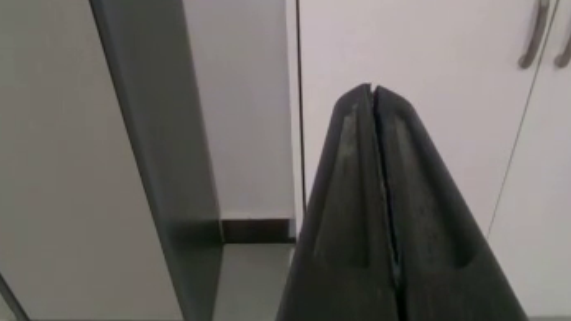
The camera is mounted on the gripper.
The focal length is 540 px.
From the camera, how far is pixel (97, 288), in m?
roughly 0.766 meters
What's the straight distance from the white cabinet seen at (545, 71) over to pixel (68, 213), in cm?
roughly 55.5 centimeters
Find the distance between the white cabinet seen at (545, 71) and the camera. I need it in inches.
roughly 19.7 inches
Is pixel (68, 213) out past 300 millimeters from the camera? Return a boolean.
true
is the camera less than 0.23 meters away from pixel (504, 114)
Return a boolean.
false
